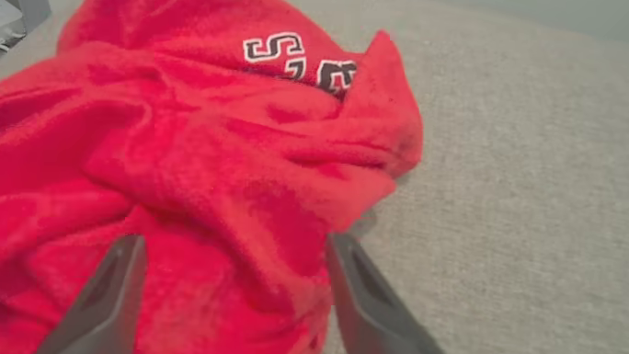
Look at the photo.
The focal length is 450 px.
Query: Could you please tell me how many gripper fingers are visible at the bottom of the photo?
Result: There are two gripper fingers visible.
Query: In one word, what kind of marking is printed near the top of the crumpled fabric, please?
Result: Letters
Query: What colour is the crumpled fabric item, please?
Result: Bright red
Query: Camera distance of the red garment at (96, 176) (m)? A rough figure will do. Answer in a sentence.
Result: Its depth is about 0.10 m.
